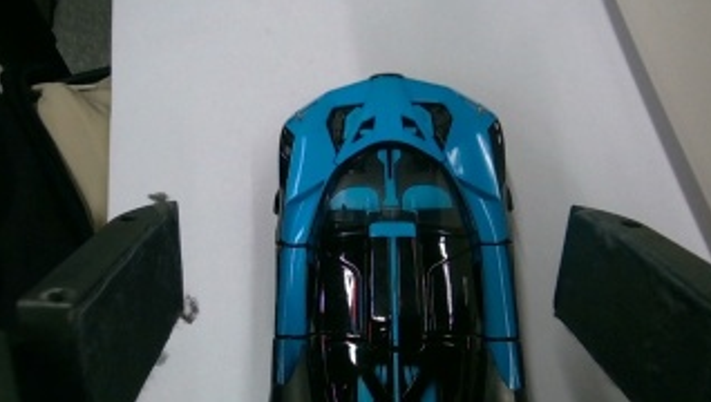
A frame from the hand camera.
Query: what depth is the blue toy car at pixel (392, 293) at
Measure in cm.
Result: 11.9
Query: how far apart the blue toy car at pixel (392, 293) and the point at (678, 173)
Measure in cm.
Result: 10.8
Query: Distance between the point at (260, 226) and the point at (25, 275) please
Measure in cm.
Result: 14.5
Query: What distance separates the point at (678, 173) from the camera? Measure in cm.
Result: 16.2
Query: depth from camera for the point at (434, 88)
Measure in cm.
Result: 15.9
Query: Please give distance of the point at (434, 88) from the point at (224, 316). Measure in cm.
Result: 9.9
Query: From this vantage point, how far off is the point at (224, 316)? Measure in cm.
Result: 15.2
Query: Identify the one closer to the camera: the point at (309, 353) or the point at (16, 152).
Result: point at (309, 353)
